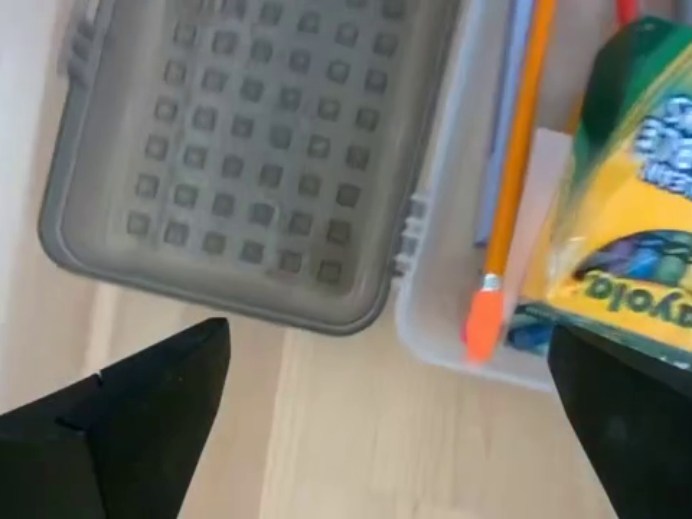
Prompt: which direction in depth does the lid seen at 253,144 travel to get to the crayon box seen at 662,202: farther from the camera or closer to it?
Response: closer

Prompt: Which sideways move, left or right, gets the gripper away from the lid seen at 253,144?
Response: right

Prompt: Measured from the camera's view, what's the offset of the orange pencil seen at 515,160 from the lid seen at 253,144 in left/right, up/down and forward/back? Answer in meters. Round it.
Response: right: 0.11, down: 0.01, back: 0.03

